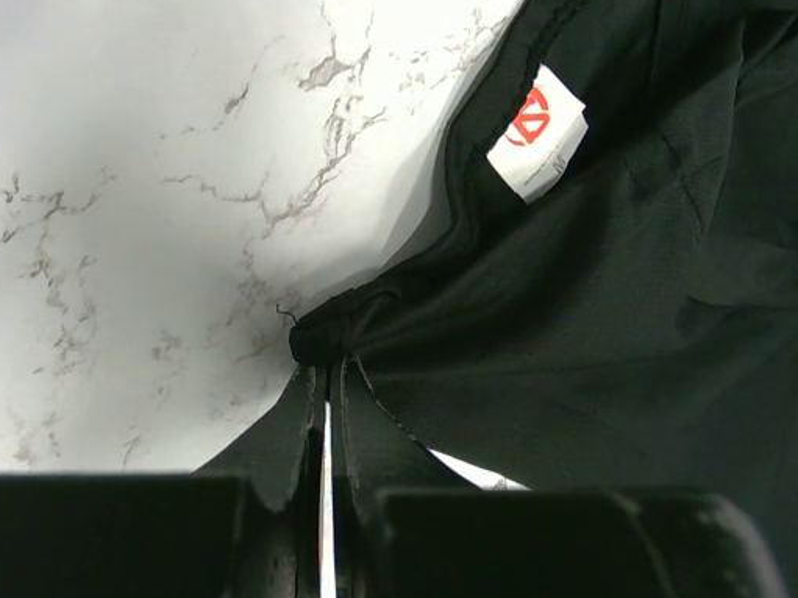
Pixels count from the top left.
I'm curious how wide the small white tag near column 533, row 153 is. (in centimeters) Around 3.0cm, I'd say.
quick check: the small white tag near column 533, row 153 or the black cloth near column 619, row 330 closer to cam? Going with the small white tag.
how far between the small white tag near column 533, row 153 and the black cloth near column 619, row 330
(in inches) Somewhere around 2.6in.
